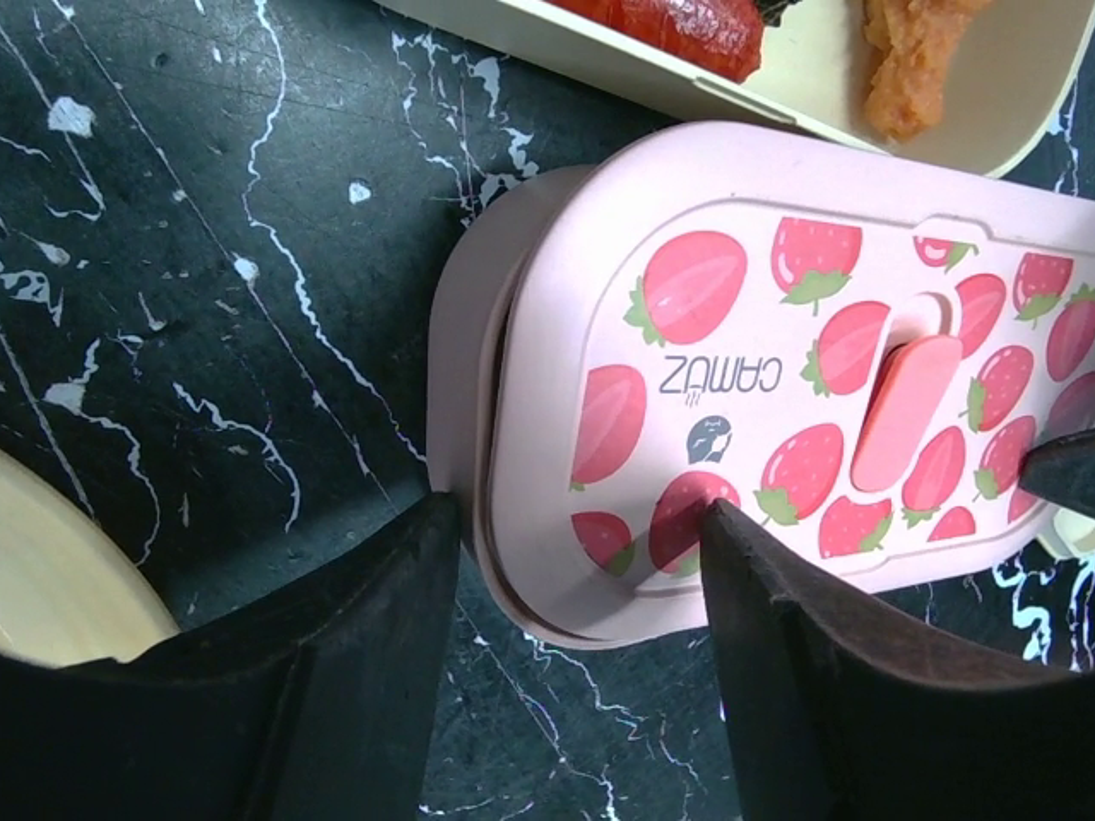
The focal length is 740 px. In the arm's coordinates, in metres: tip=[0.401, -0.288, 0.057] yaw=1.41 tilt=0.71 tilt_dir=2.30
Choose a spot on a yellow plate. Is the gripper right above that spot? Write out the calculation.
Yellow plate: at (4, 573)
Where the gripper would land: (575, 505)
Offset right in the image ~ -0.100 m
Offset up in the image ~ -0.004 m
Image right, in the arm's axes = (cos(yaw), sin(yaw)) = (cos(1.41), sin(1.41)) = (0.160, 0.987)
Image up, in the arm's axes = (-sin(yaw), cos(yaw)) = (-0.987, 0.160)
Move = offset right * image right + offset up * image up = -0.100 * (0.160, 0.987) + (-0.004) * (-0.987, 0.160) = (-0.012, -0.099) m
New position = tip + move = (0.401, -0.288) + (-0.012, -0.099) = (0.389, -0.387) m
Distance to move = sqrt((-0.012)**2 + (-0.099)**2) = 0.100 m
Lined up (within 0.02 m)? 0.100 >= 0.02, so no
